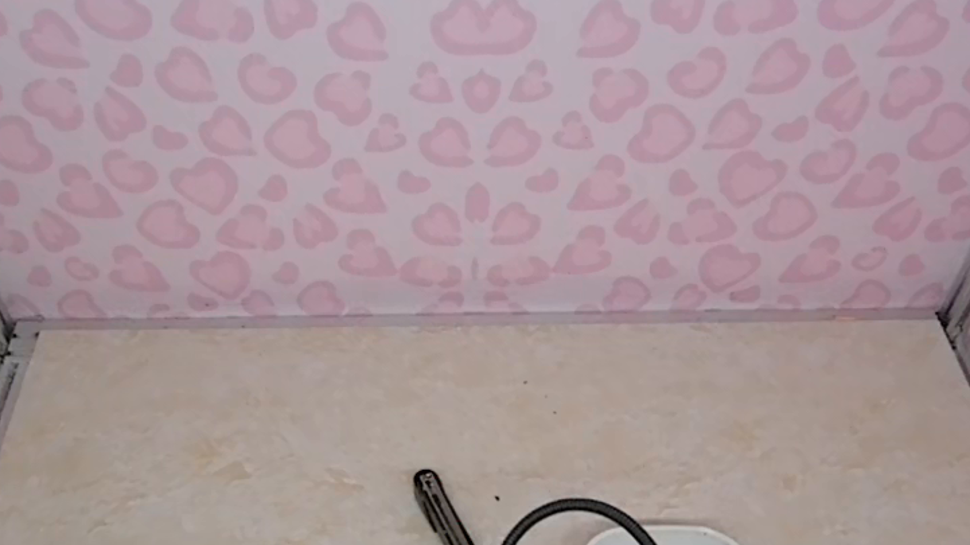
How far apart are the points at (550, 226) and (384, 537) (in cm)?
41.1
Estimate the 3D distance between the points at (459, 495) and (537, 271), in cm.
31.4
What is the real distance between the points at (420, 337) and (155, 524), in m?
0.39
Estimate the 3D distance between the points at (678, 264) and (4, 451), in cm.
81.2
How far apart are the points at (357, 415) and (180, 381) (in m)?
0.22
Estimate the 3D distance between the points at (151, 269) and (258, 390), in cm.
20.3
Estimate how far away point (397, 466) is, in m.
1.10
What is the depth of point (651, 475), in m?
1.09
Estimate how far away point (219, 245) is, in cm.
118.3
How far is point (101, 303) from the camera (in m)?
1.26
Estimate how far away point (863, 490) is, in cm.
107.7
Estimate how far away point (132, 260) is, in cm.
119.8
